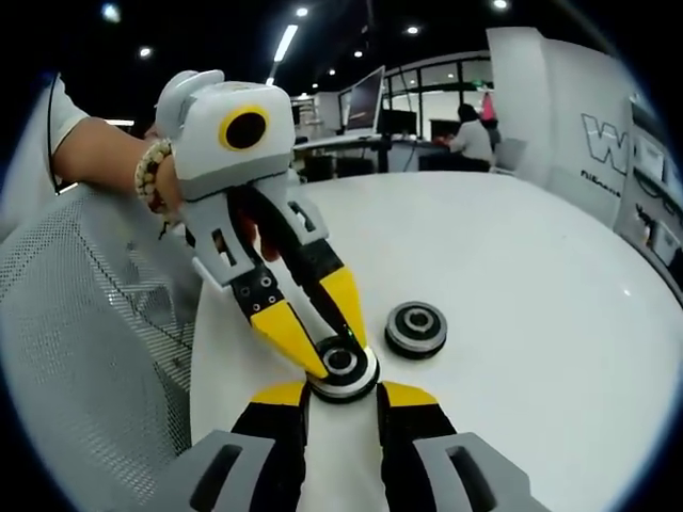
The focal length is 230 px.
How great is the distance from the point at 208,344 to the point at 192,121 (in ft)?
0.52

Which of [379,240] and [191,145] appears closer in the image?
[191,145]

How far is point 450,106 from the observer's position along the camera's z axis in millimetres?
2398

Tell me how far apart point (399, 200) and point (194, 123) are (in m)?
0.38

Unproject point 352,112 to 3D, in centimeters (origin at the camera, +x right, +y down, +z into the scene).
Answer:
(3.2, -61.7, 71.7)

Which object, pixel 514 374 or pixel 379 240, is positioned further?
pixel 379 240

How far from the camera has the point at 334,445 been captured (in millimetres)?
95

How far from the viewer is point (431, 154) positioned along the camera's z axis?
1681 mm

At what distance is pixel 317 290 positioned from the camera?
0.418 feet

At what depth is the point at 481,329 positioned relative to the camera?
15.1cm

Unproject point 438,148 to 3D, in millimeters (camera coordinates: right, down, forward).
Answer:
(846, -1108, 1691)

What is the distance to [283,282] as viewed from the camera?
21.5 centimetres

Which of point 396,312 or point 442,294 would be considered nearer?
point 396,312

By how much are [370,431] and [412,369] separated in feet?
0.16

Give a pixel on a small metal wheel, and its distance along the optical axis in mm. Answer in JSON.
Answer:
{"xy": [344, 365], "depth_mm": 117}

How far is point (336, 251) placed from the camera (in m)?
0.26

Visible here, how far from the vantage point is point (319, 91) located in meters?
3.56

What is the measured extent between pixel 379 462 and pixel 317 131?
4463 mm
